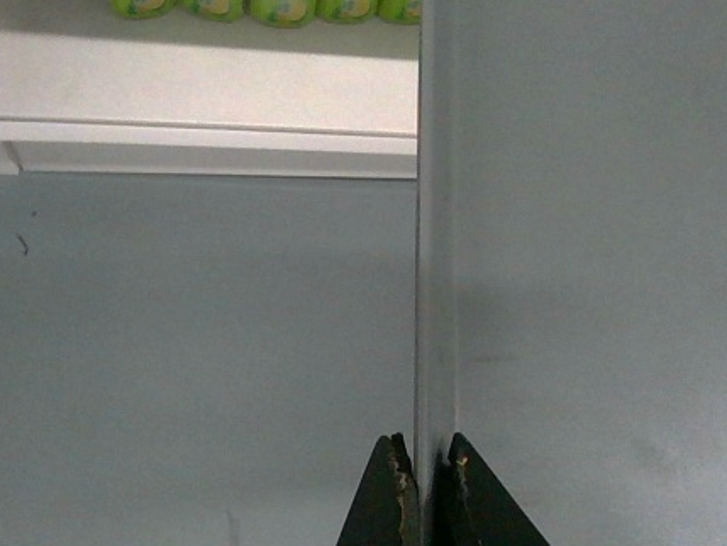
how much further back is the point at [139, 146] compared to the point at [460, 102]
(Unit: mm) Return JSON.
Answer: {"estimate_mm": 839}
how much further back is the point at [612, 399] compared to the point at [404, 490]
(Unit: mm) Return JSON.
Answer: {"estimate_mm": 29}
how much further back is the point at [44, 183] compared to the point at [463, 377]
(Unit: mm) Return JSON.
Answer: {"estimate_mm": 911}
